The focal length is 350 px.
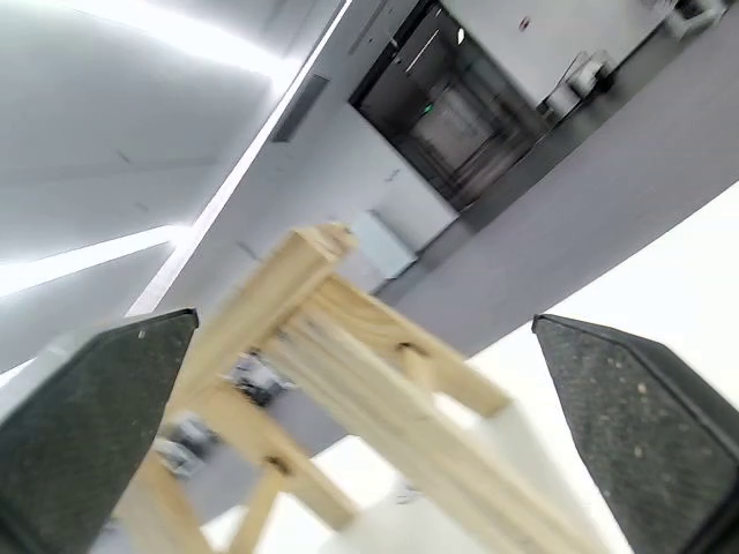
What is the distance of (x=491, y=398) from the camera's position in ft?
1.052

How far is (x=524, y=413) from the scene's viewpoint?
29.6 centimetres

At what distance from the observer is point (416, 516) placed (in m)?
0.299

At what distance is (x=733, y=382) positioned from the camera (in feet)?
0.625

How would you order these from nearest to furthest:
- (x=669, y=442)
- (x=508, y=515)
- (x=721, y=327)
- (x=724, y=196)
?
(x=669, y=442) → (x=508, y=515) → (x=721, y=327) → (x=724, y=196)

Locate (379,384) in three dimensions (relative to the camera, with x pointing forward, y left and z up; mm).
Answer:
(175, -6, -44)

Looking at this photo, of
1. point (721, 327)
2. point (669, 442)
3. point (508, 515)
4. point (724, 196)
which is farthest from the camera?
point (724, 196)

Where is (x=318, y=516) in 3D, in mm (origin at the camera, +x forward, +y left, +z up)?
(359, 51, -225)

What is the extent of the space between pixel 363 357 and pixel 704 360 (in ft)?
0.695

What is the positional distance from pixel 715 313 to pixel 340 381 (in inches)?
10.00

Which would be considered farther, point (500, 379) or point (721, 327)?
point (500, 379)

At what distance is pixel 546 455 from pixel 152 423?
0.259 metres

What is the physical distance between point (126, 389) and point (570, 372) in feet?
0.310

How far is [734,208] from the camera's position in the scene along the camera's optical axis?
28.7 centimetres

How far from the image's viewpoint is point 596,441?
72mm

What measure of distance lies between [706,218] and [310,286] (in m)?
0.357

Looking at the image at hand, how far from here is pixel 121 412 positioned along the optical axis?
6.7 centimetres

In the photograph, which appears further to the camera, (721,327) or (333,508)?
(333,508)

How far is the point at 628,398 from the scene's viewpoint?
0.206 ft

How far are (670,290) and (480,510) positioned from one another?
241mm

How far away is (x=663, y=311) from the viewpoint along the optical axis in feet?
0.877

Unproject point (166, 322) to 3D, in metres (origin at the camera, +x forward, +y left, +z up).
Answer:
(0.083, 0.048, -0.006)

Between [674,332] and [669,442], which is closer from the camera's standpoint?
[669,442]
